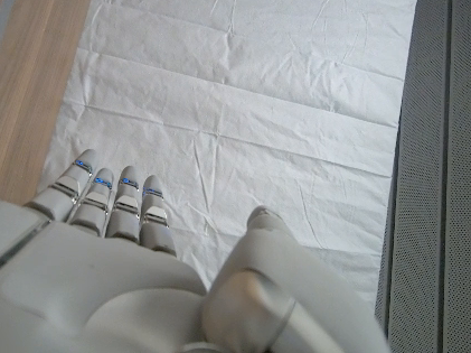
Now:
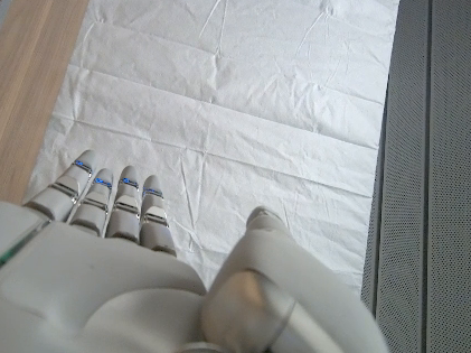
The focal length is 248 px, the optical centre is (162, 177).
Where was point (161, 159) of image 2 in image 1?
[174, 143]
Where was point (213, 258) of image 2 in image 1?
[228, 241]
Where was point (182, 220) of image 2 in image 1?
[197, 204]
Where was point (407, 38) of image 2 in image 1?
[426, 12]
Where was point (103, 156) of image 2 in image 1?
[115, 141]
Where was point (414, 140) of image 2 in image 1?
[432, 120]
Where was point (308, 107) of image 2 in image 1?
[324, 85]
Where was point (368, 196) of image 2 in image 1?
[387, 176]
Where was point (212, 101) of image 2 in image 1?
[224, 82]
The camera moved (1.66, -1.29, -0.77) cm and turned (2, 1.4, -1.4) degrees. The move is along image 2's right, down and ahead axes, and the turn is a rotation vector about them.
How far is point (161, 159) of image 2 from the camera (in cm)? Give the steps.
Same point in image 1: (174, 143)
Lens distortion: small
Without the rotation = (174, 143) rotated by (-2, -1.4, 1.4) degrees = (169, 152)
Shift in x = 169 − 161 = 8 px, too small to triangulate
Depth ≈ 55.5 cm
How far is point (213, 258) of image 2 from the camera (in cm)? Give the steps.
Same point in image 1: (228, 241)
Lens distortion: small, but non-square pixels can throw off triangulation
Depth ≈ 54.6 cm
